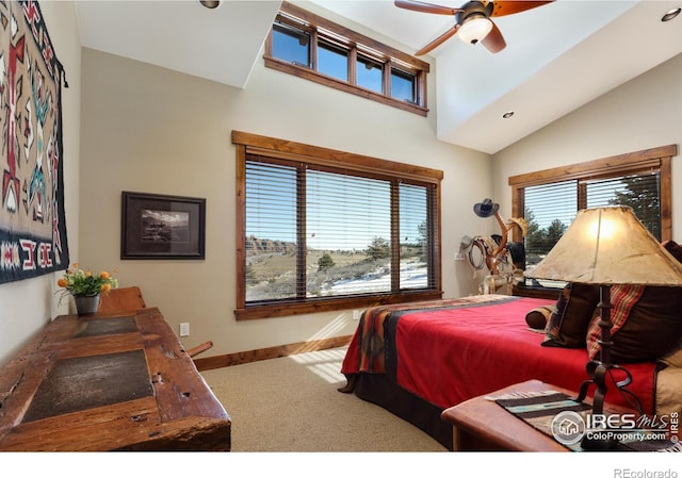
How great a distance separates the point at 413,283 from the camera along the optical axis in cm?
496

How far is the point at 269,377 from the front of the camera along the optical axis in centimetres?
312

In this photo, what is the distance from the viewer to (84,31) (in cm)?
279

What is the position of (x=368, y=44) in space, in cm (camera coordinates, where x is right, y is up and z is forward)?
(36, 259, 454)

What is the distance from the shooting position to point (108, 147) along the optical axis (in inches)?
117

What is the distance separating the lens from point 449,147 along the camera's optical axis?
5.32 metres

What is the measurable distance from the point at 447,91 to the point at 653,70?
7.83 ft

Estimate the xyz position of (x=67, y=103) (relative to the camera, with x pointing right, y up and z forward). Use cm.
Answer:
(-184, 91, 230)

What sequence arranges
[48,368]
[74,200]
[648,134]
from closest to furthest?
[48,368] < [74,200] < [648,134]

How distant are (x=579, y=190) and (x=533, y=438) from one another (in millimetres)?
4826

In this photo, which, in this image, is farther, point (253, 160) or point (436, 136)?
point (436, 136)

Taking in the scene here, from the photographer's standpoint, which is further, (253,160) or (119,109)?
(253,160)

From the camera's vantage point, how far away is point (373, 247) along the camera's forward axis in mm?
4574

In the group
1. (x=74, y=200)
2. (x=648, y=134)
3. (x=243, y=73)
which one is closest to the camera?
(x=74, y=200)

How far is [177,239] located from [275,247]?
3.30 feet

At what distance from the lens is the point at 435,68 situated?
5219 millimetres

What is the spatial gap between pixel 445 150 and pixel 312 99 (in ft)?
7.63

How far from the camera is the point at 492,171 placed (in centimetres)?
583

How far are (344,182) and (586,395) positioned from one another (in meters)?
3.44

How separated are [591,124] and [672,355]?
4.42 meters

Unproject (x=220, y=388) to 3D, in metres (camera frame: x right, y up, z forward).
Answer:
(-1.02, -1.26, 2.88)

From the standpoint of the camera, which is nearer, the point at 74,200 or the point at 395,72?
the point at 74,200

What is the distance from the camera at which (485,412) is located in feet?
3.83
